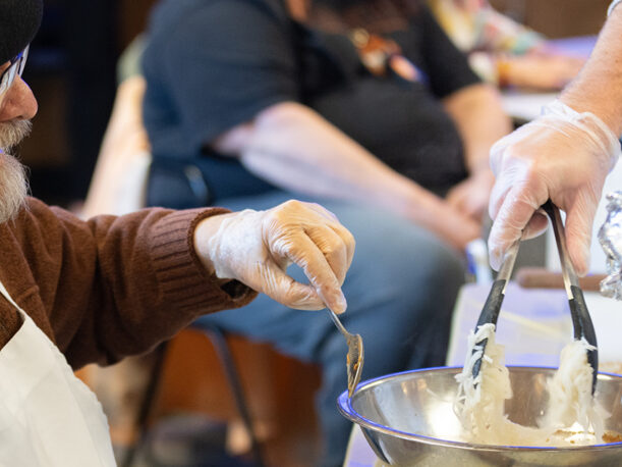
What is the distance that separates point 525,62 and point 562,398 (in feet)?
7.73

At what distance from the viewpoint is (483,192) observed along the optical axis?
2.63m

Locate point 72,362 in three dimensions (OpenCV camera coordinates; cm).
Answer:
(-30, 16, 147)

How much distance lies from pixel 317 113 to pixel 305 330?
0.53 metres

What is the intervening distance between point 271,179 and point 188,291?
48.2 inches

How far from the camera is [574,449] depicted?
3.02 feet

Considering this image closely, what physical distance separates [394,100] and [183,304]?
4.48 ft

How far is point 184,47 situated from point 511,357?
1.25 metres

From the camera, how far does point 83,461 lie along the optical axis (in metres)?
1.21

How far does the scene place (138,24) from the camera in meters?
5.48

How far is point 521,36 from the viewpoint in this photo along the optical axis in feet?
11.6

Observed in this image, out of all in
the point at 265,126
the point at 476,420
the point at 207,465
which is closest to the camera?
the point at 476,420

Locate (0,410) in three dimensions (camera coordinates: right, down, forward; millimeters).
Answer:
(-304, 173, 1127)

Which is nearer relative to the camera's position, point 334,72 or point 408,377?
point 408,377

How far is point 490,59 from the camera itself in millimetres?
3436

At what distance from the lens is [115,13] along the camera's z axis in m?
5.32

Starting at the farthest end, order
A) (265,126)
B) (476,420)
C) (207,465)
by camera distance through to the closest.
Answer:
(207,465) > (265,126) > (476,420)

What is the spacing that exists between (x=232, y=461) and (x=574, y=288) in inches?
82.9

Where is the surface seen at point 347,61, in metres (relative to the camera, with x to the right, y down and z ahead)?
(0.08, -0.38, 2.61)

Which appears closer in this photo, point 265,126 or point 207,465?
point 265,126

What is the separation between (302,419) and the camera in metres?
2.91

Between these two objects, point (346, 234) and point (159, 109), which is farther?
point (159, 109)

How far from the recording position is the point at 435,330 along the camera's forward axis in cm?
228
